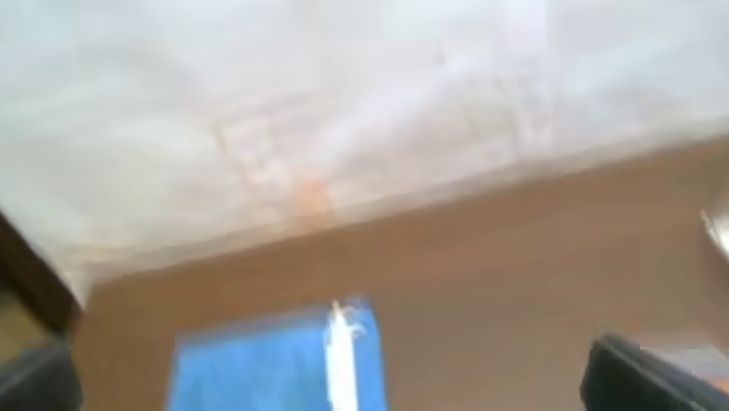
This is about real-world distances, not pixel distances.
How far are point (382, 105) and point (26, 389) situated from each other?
0.713 meters

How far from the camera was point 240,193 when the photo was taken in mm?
844

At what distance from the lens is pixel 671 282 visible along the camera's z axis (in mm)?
690

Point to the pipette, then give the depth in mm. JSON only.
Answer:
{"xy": [341, 366], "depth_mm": 672}

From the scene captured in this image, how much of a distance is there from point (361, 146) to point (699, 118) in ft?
1.747

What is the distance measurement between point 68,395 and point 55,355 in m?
0.010

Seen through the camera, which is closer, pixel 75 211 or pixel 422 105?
pixel 422 105

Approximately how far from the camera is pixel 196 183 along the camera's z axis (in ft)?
2.688

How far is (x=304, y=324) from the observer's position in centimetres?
74.1

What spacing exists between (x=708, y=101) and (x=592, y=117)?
0.583ft

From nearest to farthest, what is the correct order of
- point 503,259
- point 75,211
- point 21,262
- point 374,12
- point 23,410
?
point 23,410 → point 374,12 → point 503,259 → point 75,211 → point 21,262

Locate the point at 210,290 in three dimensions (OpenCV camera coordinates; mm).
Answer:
(-244, 134, 820)

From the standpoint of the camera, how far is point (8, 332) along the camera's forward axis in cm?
105.9

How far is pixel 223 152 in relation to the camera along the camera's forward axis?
78.7 cm

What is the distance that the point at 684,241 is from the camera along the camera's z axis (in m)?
0.725

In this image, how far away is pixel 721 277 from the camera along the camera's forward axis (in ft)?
2.235

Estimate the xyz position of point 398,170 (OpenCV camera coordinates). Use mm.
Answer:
(53, -57, 852)

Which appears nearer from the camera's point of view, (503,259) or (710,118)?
(503,259)
